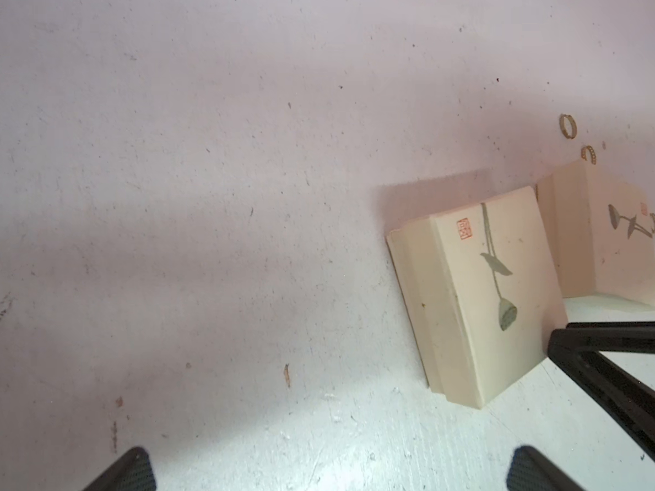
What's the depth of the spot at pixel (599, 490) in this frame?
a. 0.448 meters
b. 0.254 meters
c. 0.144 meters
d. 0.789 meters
b
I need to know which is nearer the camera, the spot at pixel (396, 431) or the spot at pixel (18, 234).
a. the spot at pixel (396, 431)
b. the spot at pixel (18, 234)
b
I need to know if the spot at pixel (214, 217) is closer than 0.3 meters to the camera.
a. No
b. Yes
b
